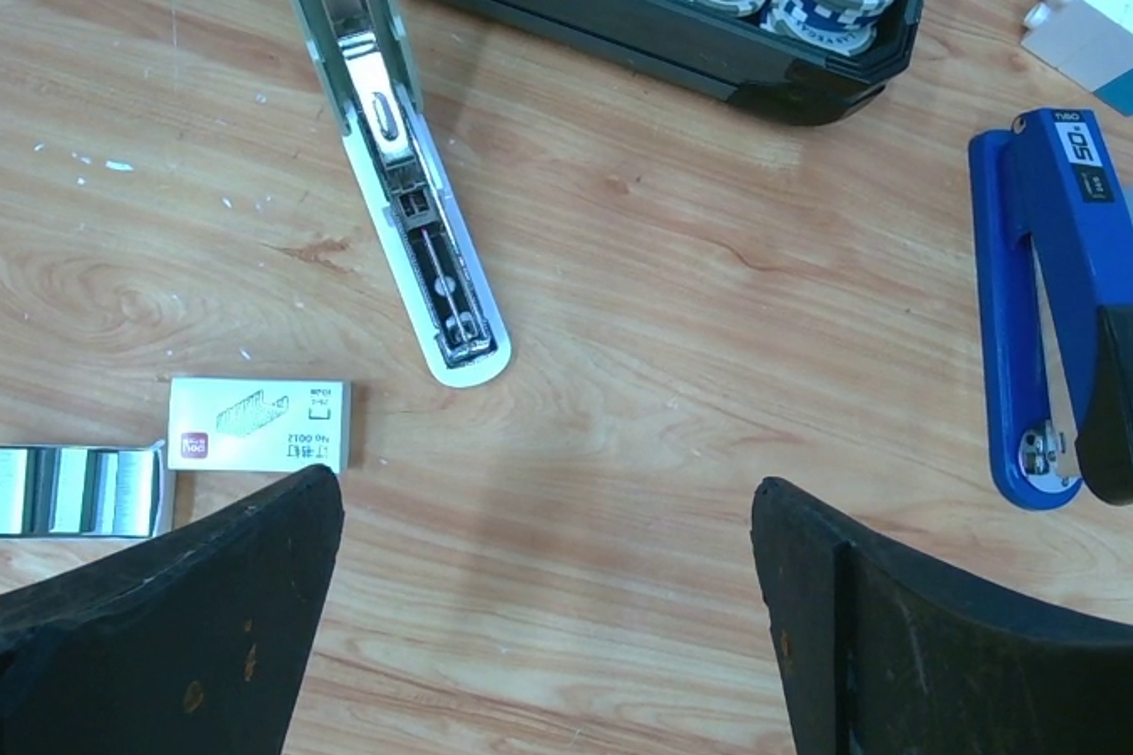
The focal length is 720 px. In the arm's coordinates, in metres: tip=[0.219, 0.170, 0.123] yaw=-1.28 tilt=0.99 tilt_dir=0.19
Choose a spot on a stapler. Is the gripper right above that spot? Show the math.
Stapler: at (1125, 361)
Spot straight below the gripper: (515, 480)
Offset right in the picture ≈ 0.196 m
Offset up in the picture ≈ 0.037 m
Picture right, in the arm's axes = (cos(yaw), sin(yaw)) = (cos(-1.28), sin(-1.28)) = (0.287, -0.958)
Picture up, in the arm's axes = (-sin(yaw), cos(yaw)) = (0.958, 0.287)
Move = offset right * picture right + offset up * picture up = 0.196 * (0.287, -0.958) + 0.037 * (0.958, 0.287) = (0.092, -0.177) m
New position = tip + move = (0.219, 0.170) + (0.092, -0.177) = (0.311, -0.007) m
Length of the move = sqrt(0.092^2 + (-0.177)^2) = 0.199 m
Lined up (within 0.02 m)? 0.199 >= 0.02, so no
